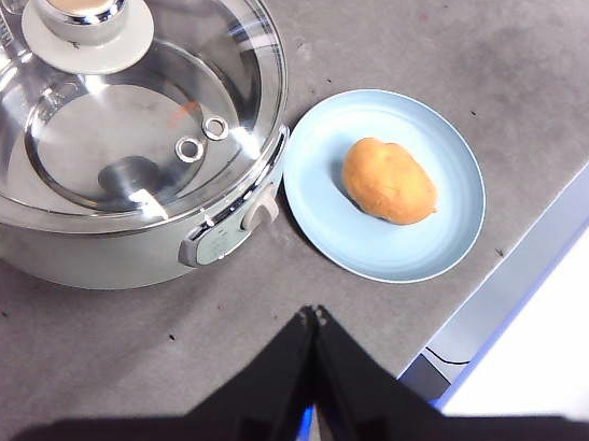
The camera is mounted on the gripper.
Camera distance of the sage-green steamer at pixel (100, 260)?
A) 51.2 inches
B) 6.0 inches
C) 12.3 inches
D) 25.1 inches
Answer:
C) 12.3 inches
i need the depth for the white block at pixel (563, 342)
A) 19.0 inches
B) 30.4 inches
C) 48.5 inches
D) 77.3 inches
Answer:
A) 19.0 inches
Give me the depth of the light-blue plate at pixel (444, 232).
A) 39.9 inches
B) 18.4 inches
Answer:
B) 18.4 inches
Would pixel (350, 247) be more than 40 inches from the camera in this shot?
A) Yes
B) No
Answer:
B) No
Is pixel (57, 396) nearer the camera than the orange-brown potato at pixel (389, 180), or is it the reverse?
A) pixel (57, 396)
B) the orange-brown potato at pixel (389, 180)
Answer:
A) pixel (57, 396)
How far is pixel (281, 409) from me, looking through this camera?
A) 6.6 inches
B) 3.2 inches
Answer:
B) 3.2 inches
